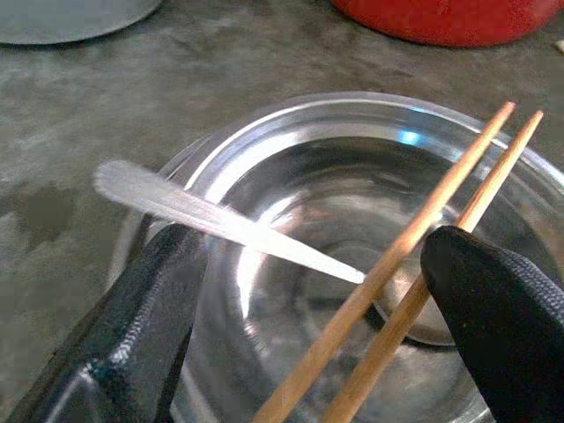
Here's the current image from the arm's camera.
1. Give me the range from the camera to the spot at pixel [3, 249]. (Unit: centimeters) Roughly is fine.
16 centimetres
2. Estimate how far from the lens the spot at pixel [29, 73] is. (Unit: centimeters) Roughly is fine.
24 centimetres
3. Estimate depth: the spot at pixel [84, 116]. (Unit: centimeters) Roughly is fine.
22 centimetres
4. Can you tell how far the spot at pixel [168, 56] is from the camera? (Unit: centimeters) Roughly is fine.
26 centimetres
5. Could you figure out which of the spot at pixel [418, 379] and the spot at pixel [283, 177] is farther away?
the spot at pixel [283, 177]
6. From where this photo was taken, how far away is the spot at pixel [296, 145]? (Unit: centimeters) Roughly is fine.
16 centimetres
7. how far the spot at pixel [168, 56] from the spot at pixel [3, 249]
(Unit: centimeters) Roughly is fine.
17 centimetres
